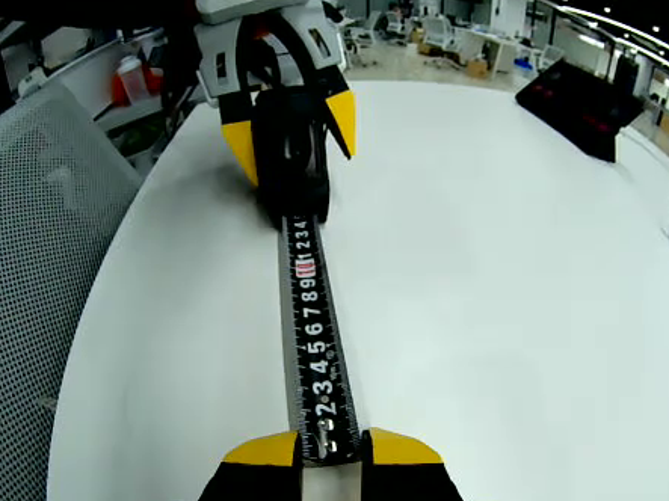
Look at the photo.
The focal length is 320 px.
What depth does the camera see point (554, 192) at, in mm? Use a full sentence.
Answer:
Measured from the camera, point (554, 192) is 263 millimeters away.
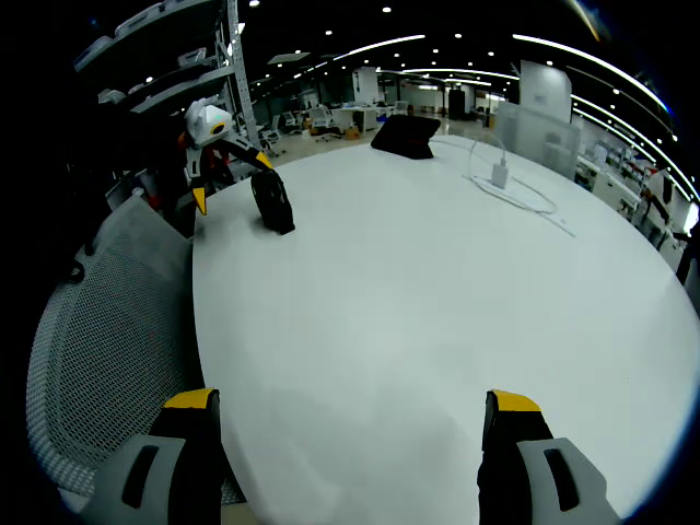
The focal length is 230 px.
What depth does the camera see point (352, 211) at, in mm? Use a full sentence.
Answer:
Measured from the camera, point (352, 211) is 357 millimeters away.
